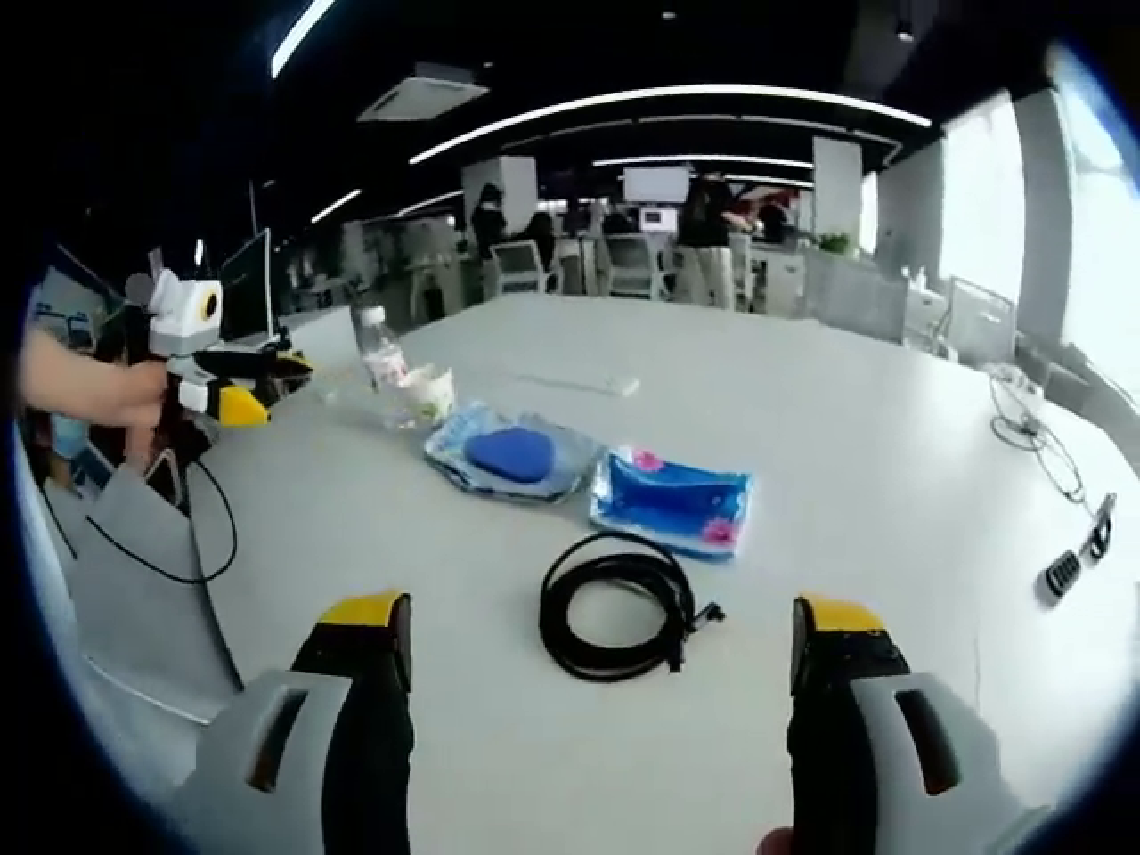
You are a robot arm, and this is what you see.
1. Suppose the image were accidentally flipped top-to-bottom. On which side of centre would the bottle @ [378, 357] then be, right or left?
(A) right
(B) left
B
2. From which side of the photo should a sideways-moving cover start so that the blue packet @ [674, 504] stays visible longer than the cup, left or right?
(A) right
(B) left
B
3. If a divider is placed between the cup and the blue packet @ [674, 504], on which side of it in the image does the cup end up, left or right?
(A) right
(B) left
B
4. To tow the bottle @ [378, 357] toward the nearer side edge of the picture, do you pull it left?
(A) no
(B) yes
B
